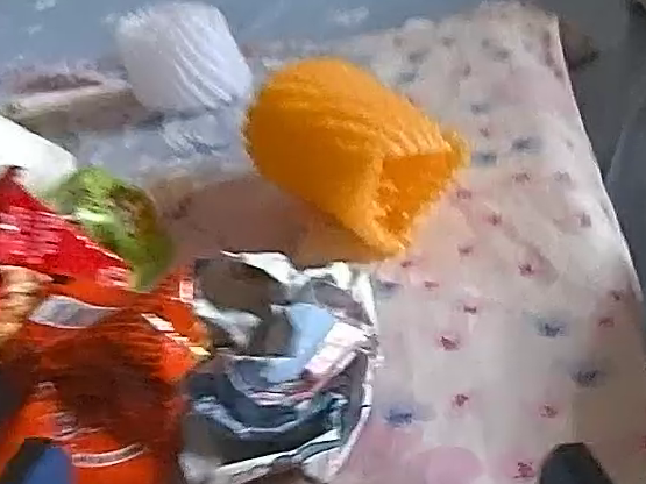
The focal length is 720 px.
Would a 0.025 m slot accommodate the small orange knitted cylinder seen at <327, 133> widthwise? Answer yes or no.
no
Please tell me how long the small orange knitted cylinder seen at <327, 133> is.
Maybe 0.079 m.
